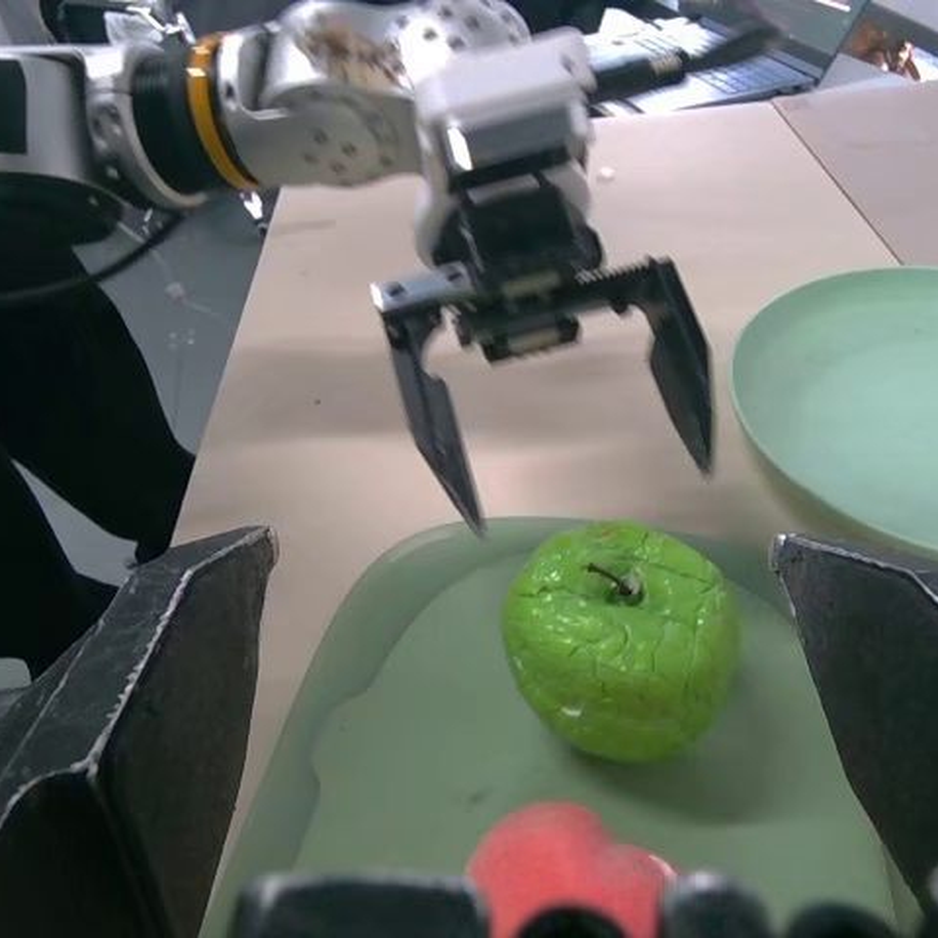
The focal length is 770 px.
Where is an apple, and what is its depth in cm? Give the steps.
Pixel: (620, 636)
Edge pixels: (507, 601), (729, 680)
Size in pixels = sqrt((729 - 507)^2 + (680 - 601)^2) = 236 px
Actual size: about 6.9 cm
Depth = focal length * actual size / size in pixels = 770 * 6.9 / 236 = 22.5 cm
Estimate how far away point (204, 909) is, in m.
0.075
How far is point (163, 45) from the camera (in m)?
0.316
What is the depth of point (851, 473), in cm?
33.1
